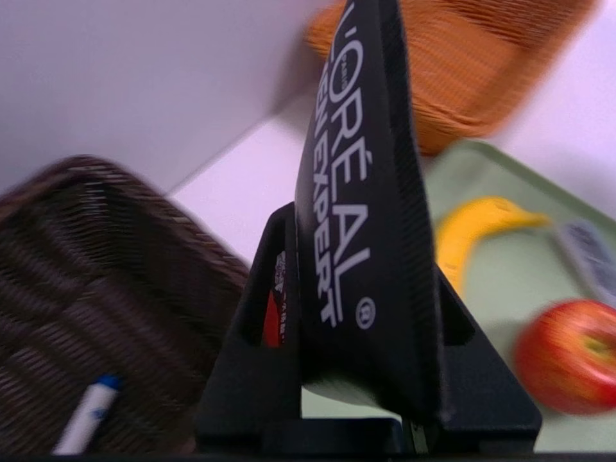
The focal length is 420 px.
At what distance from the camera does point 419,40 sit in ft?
1.659

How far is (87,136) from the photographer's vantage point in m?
0.280

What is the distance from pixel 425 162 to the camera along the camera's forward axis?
427 millimetres

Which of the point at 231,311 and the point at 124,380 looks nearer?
the point at 231,311

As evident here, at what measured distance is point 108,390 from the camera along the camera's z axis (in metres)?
0.282

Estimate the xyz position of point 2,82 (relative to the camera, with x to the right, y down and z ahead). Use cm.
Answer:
(-16.6, -8.1, 22.0)

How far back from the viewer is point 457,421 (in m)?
0.069

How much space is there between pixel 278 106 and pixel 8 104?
25.5 cm

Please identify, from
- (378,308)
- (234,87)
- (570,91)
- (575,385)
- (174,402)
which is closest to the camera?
(378,308)

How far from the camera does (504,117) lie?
13.68 inches

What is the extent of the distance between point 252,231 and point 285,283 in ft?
0.946

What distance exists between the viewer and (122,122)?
0.296m

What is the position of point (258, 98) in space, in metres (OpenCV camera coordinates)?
(-0.048, -0.128, 0.402)

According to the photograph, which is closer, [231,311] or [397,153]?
[397,153]

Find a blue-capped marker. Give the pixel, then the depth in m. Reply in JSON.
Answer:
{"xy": [84, 414], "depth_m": 0.269}

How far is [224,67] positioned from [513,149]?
1.024ft

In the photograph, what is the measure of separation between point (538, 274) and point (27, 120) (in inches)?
15.96

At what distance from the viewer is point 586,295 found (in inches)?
14.14
